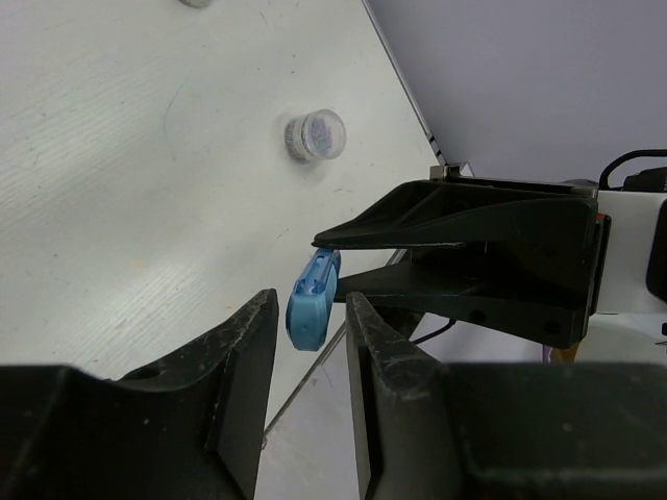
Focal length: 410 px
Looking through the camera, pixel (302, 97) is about 21in away.
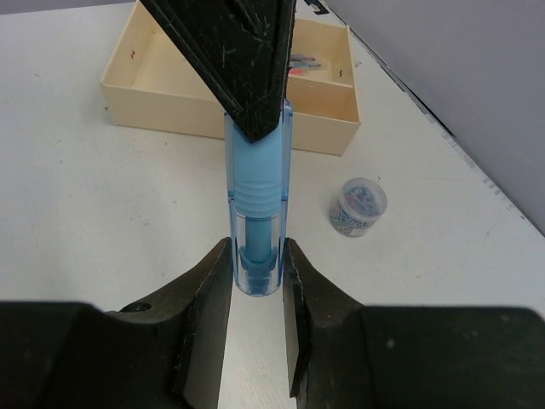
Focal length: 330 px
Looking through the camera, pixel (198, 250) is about 15in away.
